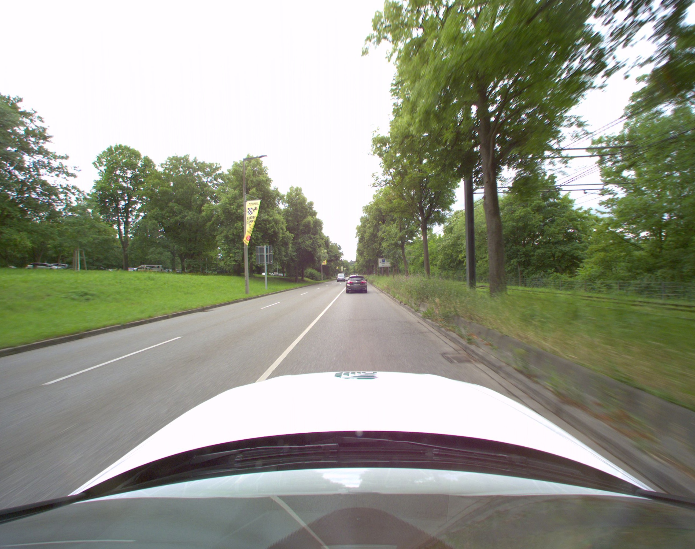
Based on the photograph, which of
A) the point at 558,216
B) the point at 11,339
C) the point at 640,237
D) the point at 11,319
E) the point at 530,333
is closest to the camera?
the point at 530,333

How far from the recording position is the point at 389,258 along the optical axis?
37.4 meters

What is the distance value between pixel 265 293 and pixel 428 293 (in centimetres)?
1649

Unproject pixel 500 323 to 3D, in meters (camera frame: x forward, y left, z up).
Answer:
(5.10, -2.90, -0.98)

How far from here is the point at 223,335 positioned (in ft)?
22.5

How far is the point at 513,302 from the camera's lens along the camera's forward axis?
597 cm

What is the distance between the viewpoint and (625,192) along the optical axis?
840 inches

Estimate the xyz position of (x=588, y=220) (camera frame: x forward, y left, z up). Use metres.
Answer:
(30.03, -27.32, 6.01)

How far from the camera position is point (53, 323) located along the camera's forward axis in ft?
25.0

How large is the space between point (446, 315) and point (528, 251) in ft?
89.9

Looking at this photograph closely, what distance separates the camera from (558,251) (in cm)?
2663

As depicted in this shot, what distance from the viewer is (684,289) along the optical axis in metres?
15.0

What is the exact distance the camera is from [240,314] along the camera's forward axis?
35.6ft

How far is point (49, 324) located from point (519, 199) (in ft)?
50.7

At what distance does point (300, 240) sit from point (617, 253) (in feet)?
123

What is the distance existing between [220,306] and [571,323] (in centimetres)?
1550

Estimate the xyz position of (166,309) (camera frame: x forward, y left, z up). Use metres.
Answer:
(11.49, 8.20, -1.59)

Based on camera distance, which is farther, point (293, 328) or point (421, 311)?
point (421, 311)

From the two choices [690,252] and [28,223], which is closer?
[690,252]

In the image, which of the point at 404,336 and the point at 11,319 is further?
the point at 11,319

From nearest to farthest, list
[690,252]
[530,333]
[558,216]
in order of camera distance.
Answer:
[530,333] < [690,252] < [558,216]

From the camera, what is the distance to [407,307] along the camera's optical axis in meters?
11.1

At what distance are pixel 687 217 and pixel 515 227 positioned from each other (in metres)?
14.4
